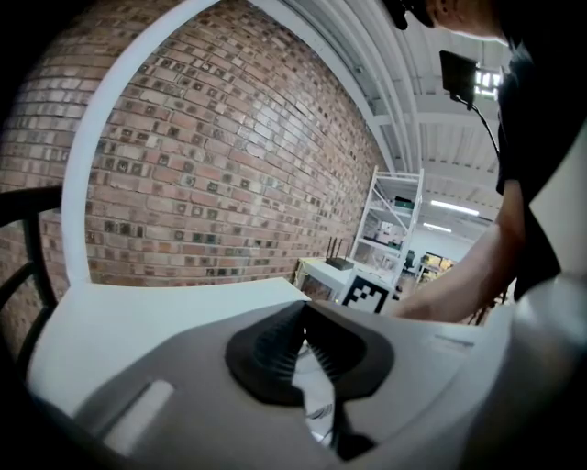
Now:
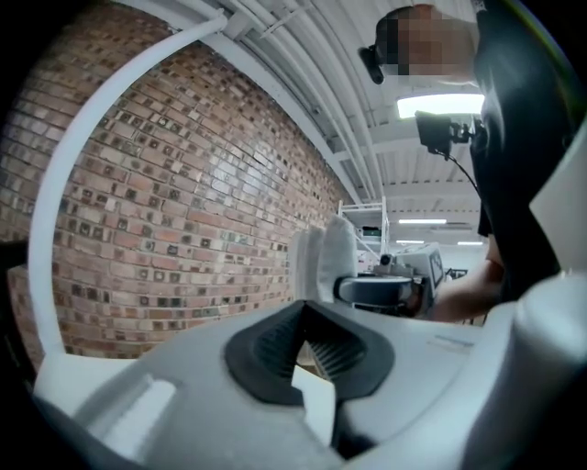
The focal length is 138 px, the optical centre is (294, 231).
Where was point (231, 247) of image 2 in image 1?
[268, 191]
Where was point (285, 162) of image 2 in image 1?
[326, 115]
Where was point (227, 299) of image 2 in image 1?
[259, 242]
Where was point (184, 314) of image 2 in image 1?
[217, 251]
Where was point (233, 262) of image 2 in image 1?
[269, 206]
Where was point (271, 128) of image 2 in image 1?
[314, 81]
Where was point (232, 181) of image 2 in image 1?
[274, 127]
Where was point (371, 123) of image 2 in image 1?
[417, 90]
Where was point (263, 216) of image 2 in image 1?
[301, 166]
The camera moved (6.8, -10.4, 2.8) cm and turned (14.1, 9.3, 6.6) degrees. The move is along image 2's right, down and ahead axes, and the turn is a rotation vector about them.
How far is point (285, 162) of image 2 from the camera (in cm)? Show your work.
Match in image 1: (326, 115)
Lens distortion: too large to triangulate
Depth ~ 108.8 cm
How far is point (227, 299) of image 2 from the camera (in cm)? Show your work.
Match in image 1: (259, 242)
Lens distortion: too large to triangulate
Depth ~ 70.0 cm
